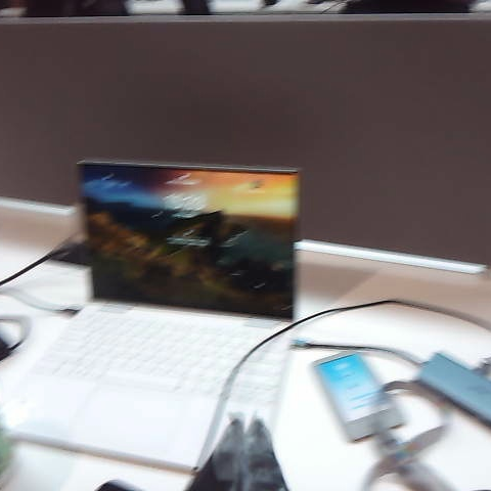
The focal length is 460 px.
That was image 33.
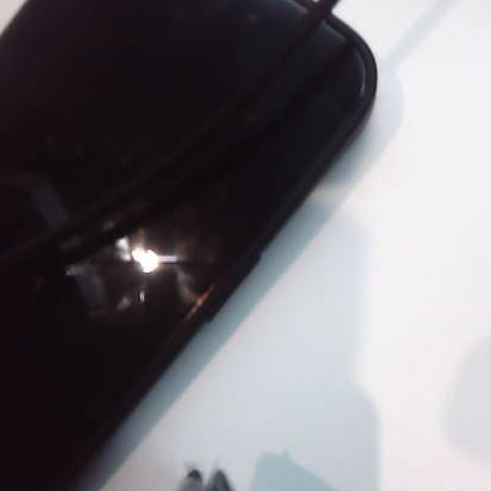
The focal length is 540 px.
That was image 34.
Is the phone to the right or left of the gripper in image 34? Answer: left
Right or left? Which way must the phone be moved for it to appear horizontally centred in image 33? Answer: left
